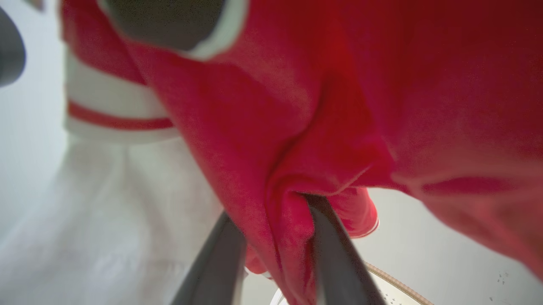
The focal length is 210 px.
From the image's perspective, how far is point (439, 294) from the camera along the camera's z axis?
438 mm

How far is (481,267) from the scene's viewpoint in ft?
1.503

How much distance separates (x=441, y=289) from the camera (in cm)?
44.4

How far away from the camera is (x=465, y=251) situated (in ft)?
1.619
